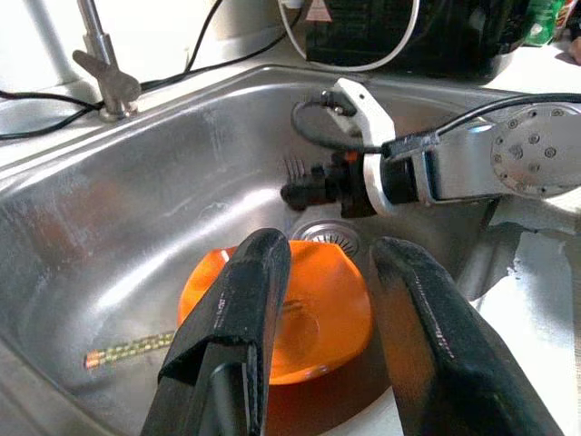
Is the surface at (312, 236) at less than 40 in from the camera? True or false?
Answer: True
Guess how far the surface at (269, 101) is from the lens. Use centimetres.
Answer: Depth: 53.7 cm.
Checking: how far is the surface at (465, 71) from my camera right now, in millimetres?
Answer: Around 483 mm.
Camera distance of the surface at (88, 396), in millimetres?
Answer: Close to 318 mm.
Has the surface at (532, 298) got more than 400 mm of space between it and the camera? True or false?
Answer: False
